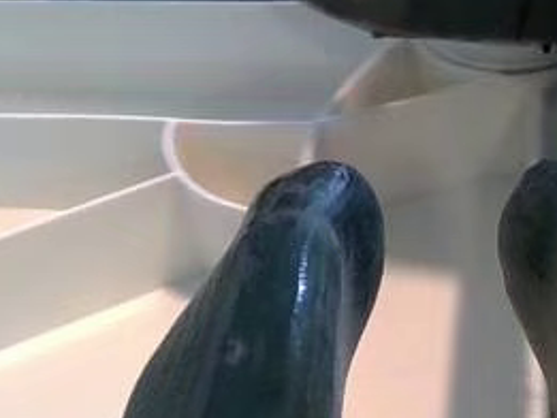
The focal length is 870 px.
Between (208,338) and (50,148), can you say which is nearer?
(208,338)

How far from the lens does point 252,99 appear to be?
0.873ft

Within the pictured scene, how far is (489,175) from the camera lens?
0.717ft

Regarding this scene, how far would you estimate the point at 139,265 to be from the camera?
0.661 feet

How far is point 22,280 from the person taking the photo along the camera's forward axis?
19.5 centimetres

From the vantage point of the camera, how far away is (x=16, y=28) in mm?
272

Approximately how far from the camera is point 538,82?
207 millimetres

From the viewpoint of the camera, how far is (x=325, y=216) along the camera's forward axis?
0.282ft

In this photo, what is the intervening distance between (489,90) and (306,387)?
6.11 inches

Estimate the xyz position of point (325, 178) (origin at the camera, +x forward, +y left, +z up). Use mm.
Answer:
(95, -5, 3)

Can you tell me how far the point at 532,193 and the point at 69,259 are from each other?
0.13m

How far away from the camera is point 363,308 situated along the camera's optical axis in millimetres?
91

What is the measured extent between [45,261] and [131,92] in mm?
92

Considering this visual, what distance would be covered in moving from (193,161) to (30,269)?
43mm

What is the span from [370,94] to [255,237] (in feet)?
0.45

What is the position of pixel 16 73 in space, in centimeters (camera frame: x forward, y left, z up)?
(28.1, 8.2, 4.3)

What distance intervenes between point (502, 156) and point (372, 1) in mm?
61

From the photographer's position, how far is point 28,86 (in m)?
0.28

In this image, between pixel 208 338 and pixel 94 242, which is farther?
pixel 94 242

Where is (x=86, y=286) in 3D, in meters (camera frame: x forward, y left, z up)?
(0.200, 0.042, -0.017)

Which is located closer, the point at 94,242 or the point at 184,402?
the point at 184,402
